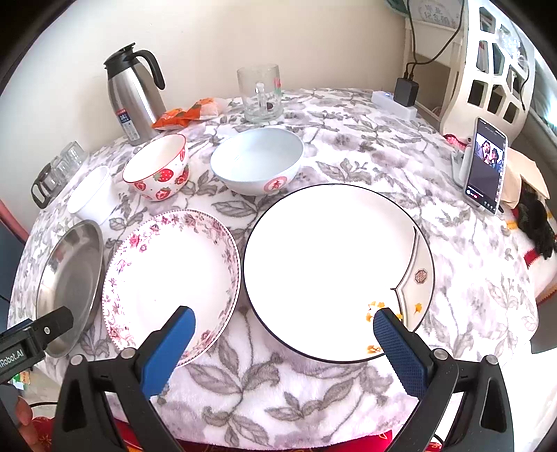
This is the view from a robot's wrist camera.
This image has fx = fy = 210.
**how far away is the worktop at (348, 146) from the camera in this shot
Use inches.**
12.0

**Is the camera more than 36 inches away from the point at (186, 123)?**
No.

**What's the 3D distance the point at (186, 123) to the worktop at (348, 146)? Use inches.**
14.2

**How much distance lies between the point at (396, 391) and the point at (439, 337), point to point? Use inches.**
2.8

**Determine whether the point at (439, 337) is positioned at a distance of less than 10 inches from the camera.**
Yes.

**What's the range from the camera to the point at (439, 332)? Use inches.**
6.3

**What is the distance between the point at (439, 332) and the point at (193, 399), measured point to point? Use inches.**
9.8

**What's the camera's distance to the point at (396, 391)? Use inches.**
5.4

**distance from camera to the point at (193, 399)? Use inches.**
5.8

